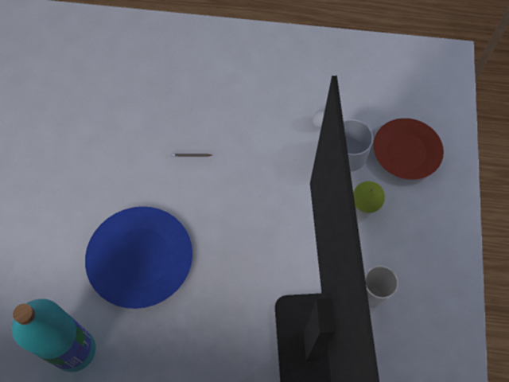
> Looking at this photo, is the bottle at (52, 335) farther from the camera than the cup at (380, 285)?
No
> distance camera pixel (376, 305)
No need to be exact. Tell me briefly.
Depth: 1.3 m.
> Depth estimate for the plate at (138, 257), please. No need to be exact. Tell me briefly.
Roughly 1.3 m from the viewpoint.
> distance from the cup at (380, 285) to the bottle at (52, 335)? No need to be exact. Tell me briefly.
Roughly 0.7 m in a straight line.
> How far does pixel (464, 204) lie from the point of view of this shot? No need to be exact. Answer in a sentence.
It's roughly 1.4 m from the lens.
> I want to know how far pixel (95, 126) is from the camera. No need to be exact. Answer in a sentence.
Pixel (95, 126) sits about 1.5 m away.
> Between pixel (116, 212) and pixel (165, 292), how far is it? No need to be exact. Tell me briefly.
Around 0.2 m, point to point.
